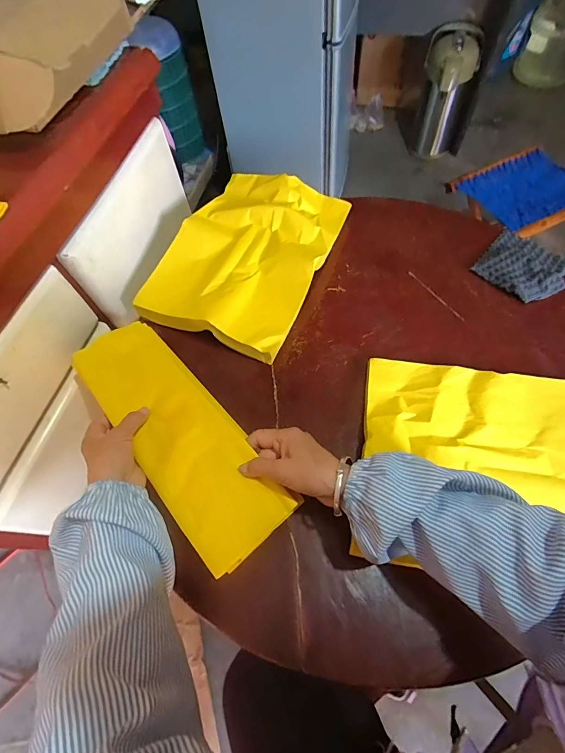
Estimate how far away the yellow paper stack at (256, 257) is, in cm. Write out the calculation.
Opposite edges: (283, 174), (203, 331)
True size ≈ 30.8 cm
Size in the image = √((283 - 203)² + (331 - 174)²) = 176 px
Focal length ≈ 370 px
Depth = focal length × true size / size in the image = 370 × 30.8 / 176 = 64.8 cm
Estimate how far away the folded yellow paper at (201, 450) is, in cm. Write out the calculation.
Opposite edges: (89, 342), (260, 546)
True size ≈ 33.3 cm
Size in the image = √((260 - 89)² + (546 - 342)²) = 266 px
Depth = focal length × true size / size in the image = 370 × 33.3 / 266 = 46.3 cm
